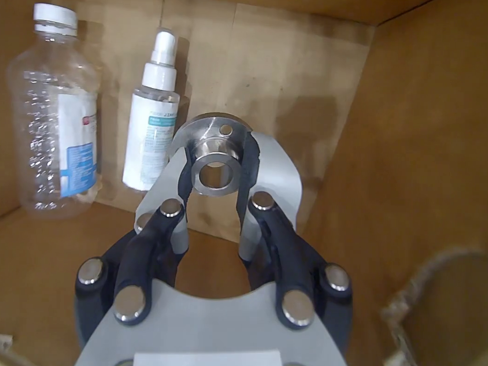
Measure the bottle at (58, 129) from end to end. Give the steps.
Physical size ≈ 18.4 cm
Endpoints: (45, 3), (67, 216)
Size in the image = √((67 − 45)² + (216 − 3)²) = 214 px
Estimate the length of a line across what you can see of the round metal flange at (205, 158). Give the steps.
Physical size ≈ 4.6 cm
Endpoints: (198, 191), (215, 112)
Size in the image = √((215 − 198)² + (191 − 112)²) = 81 px
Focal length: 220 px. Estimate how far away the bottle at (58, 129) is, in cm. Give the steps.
Distance from the camera = focal length × physical size / size in the image = 220 × 18.4 / 214 = 18.9 cm
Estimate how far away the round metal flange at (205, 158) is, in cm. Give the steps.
Distance from the camera = focal length × physical size / size in the image = 220 × 4.6 / 81 = 12.5 cm
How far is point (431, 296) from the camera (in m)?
0.07
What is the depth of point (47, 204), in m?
0.20
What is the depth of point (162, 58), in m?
0.17
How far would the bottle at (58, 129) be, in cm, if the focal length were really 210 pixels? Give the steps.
Distance from the camera = focal length × physical size / size in the image = 210 × 18.4 / 214 = 18.1 cm
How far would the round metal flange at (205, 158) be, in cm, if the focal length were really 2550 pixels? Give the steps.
Distance from the camera = focal length × physical size / size in the image = 2550 × 4.6 / 81 = 144.8 cm
